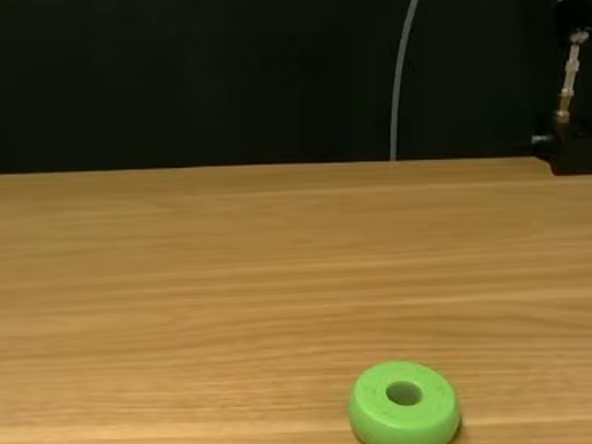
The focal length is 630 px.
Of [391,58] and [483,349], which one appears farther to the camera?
[391,58]

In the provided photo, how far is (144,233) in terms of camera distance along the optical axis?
495 mm

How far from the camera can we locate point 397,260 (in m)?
0.448

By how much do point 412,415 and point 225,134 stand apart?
50.1 centimetres

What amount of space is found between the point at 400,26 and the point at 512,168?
0.199 meters

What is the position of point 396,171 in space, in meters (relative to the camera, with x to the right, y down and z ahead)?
(0.093, -0.046, 0.597)

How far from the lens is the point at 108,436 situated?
300 millimetres

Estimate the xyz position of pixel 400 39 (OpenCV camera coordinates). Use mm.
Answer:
(109, -189, 675)

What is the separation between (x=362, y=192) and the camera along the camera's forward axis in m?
0.553

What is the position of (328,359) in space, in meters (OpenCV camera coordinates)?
(0.018, 0.077, 0.351)

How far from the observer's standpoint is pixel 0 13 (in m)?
0.661

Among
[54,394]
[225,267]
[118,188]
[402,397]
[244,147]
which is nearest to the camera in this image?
[402,397]

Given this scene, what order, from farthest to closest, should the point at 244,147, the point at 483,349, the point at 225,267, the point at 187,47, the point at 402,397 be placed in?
the point at 244,147, the point at 187,47, the point at 225,267, the point at 483,349, the point at 402,397

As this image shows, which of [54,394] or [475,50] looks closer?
[54,394]

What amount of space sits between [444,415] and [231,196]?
0.320m

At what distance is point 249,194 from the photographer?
555 mm

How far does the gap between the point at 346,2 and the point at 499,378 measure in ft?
1.510

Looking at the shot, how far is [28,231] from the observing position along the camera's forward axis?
0.501m

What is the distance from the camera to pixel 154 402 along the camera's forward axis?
0.321 m

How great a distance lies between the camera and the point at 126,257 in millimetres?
460

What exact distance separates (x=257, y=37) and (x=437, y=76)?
199 millimetres

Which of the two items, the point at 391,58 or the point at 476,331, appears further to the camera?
the point at 391,58

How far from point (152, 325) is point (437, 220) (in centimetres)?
24.3
